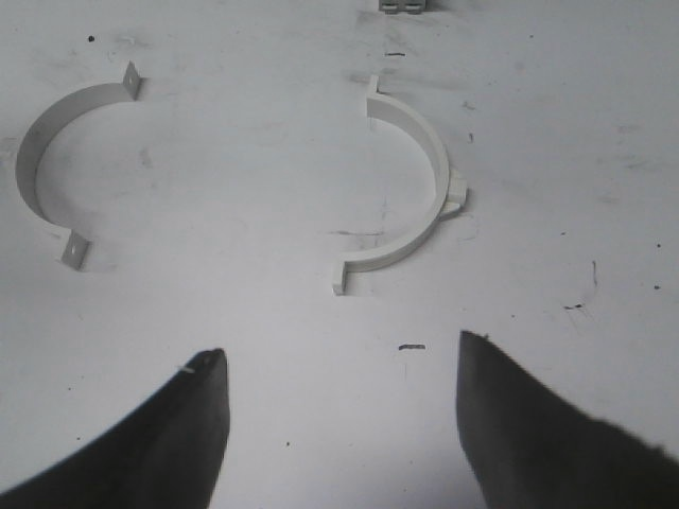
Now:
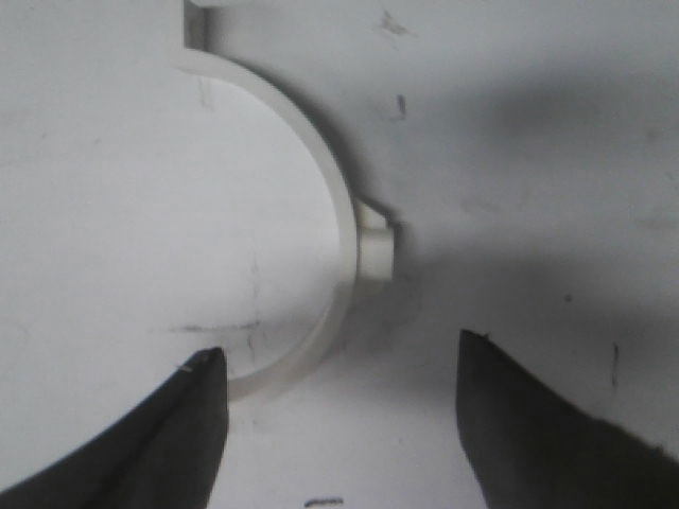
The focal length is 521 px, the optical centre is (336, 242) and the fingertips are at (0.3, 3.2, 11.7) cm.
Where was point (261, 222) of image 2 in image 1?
[391, 182]
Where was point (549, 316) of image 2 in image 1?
[552, 242]
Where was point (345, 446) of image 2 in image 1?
[428, 310]
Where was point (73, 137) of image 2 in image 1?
[300, 137]
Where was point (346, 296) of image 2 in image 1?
[437, 213]
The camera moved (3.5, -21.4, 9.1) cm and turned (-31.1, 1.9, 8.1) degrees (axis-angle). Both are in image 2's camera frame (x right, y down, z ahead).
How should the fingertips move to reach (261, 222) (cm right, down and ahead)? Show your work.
Match in image 1: (391, 182)
Lens distortion: small
Corrected for the turn = (391, 182) rotated by (31.1, -1.9, -8.1) degrees = (350, -167)
Disparity in y = -167 - 222 = -389 px
Pixels from centre = -167 - 242 = -409 px
Depth = (focal length * move down - pixels from centre * move ahead) / disparity = (521 * (-21.4) - (-409) * 9.1) / (-389) = (-11149.4 - (-3721.9)) / (-389) = -7427.5 / (-389) = 19.1 cm
Right of the camera = (x - centre x) * depth / focal length = (261 - 336) * 19.1 / 521 = -2.7 cm
Down from the camera = (y - centre y) * depth / focal length = (222 - 242) * 19.1 / 521 = -0.7 cm
From the fingertips = (right, down, depth) - fingertips = (-2.7, -0.7, 19.1) - (0.3, 3.2, 11.7) = (-3.0, -3.9, 7.4) cm
Would closing now pinch that exact spot? no
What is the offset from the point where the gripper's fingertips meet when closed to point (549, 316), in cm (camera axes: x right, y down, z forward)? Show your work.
Match in image 1: (552, 242)
Lens distortion: small
Corrected for the turn = (552, 242) rotated by (31.1, -1.9, -8.1) degrees = (544, -107)
Disparity in y = -107 - 316 = -423 px
Pixels from centre = -107 - 242 = -349 px
Depth = (focal length * move down - pixels from centre * move ahead) / disparity = (521 * (-21.4) - (-349) * 9.1) / (-423) = (-11149.4 - (-3175.9)) / (-423) = -7973.5 / (-423) = 18.8 cm
Right of the camera = (x - centre x) * depth / focal length = (549 - 336) * 18.8 / 521 = 7.7 cm
Down from the camera = (y - centre y) * depth / focal length = (316 - 242) * 18.8 / 521 = 2.7 cm
From the fingertips = (right, down, depth) - fingertips = (7.7, 2.7, 18.8) - (0.3, 3.2, 11.7) = (7.4, -0.5, 7.1) cm
Would closing now pinch that exact spot? no
